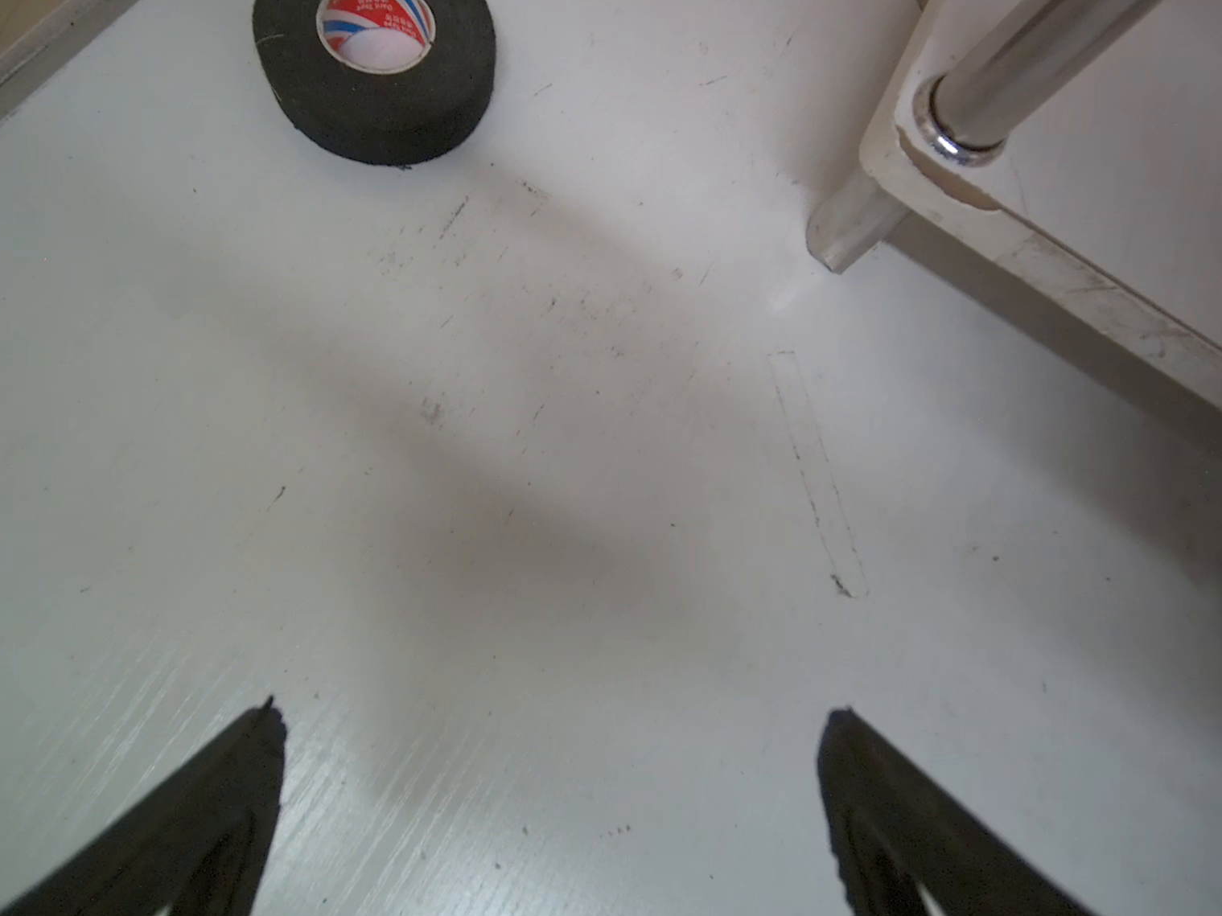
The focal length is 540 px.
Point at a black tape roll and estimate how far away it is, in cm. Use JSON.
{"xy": [384, 120], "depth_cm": 19.4}
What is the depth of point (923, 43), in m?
0.17
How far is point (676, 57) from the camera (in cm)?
24.3
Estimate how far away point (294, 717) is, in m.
0.16
